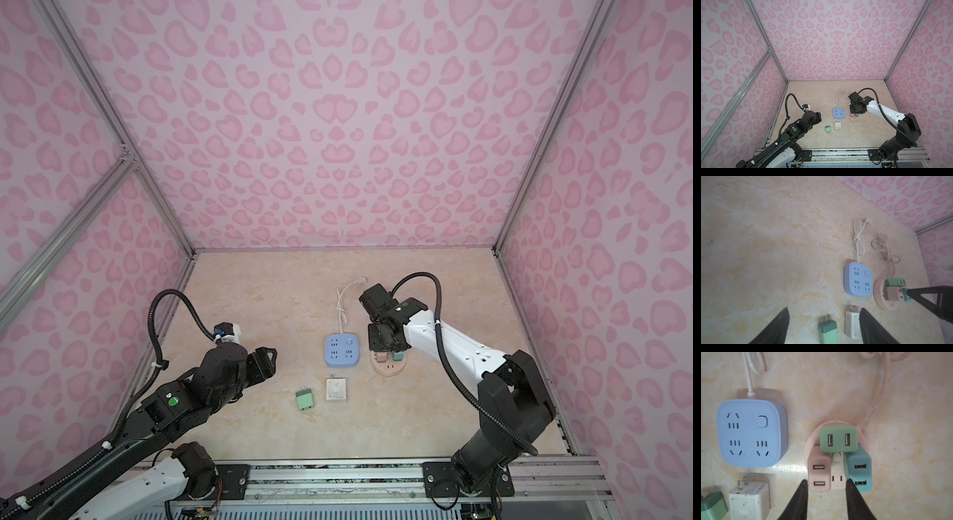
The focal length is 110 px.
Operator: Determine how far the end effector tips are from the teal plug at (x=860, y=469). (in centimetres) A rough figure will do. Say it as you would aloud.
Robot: four centimetres
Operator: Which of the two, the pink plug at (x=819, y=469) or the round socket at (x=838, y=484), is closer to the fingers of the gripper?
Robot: the pink plug
